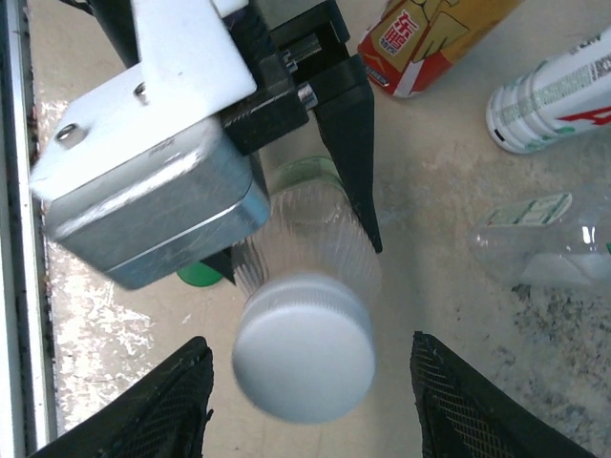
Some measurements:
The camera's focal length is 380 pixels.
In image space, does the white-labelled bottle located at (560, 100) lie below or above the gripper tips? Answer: In the picture, the white-labelled bottle located at (560, 100) is above the gripper tips.
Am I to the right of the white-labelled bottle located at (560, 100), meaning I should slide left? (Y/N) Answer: N
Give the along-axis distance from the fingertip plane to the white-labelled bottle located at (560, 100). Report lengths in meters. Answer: 0.205 m from the fingertips.
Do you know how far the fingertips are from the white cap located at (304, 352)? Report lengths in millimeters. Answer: The gap is 2 mm.
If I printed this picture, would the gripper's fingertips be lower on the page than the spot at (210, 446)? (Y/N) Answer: N.
